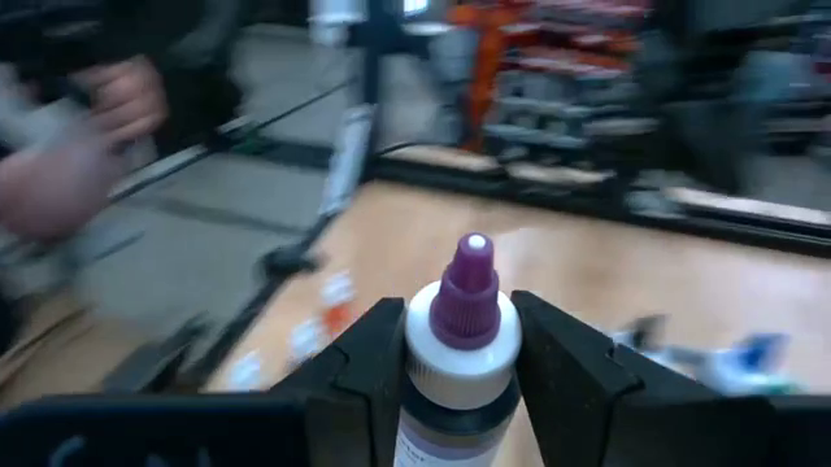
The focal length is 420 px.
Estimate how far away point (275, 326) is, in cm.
35.4
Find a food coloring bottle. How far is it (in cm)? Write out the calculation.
Location: (465, 318)
Edge pixels: (408, 348), (516, 355)
Size in pixels = √((516 - 408)² + (355 - 348)²) = 108 px
Real size ≈ 2.3 cm
Distance from the camera = focal length · real size / size in pixels = 420 · 2.3 / 108 = 8.9 cm
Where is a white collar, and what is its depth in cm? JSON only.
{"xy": [461, 353], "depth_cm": 9.0}
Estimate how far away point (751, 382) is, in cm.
22.0
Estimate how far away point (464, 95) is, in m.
2.357
